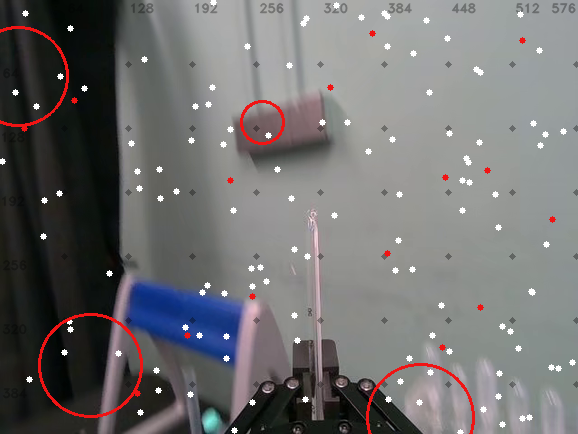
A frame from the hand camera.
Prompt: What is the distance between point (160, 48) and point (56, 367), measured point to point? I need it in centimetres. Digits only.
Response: 94

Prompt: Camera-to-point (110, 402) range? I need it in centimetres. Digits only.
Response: 53

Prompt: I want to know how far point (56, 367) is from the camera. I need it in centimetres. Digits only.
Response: 91

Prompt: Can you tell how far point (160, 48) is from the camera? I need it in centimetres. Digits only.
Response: 108

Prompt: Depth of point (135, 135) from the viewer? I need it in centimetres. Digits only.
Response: 125

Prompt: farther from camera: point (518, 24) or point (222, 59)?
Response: point (222, 59)

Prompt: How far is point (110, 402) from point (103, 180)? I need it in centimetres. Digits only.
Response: 78

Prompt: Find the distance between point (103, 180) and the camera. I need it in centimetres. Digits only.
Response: 111

